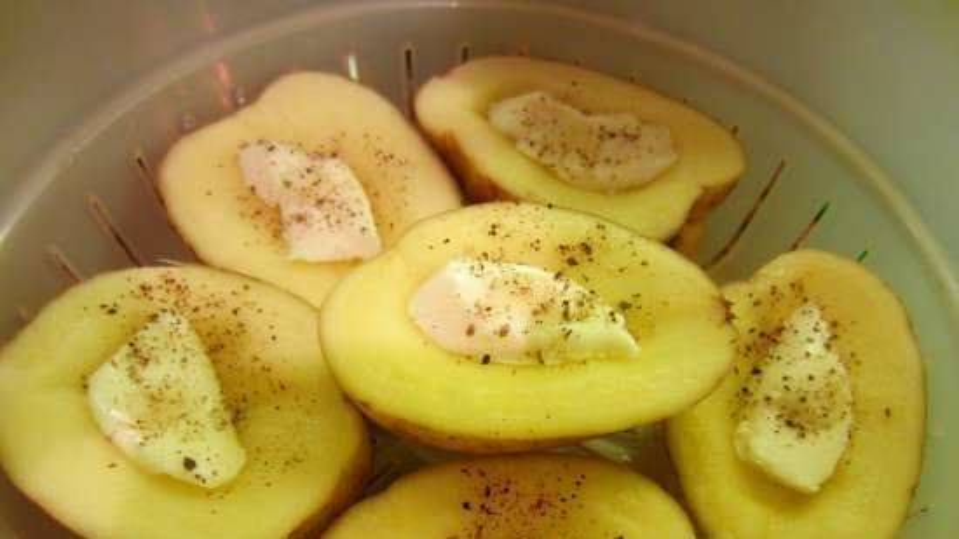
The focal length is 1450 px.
more distant: the halved potato at (527, 391) or point (727, 68) ... point (727, 68)
depth of the white butter slice at (516, 314) (centimeters) ... 30.9
straight-line distance the white butter slice at (516, 314) to the halved potato at (527, 391) (centimeters) ... 1.9
distance the melting butter at (166, 405) to point (952, 360) (centimeters) ... 18.9
point (890, 107) vs point (414, 410) closest ... point (414, 410)
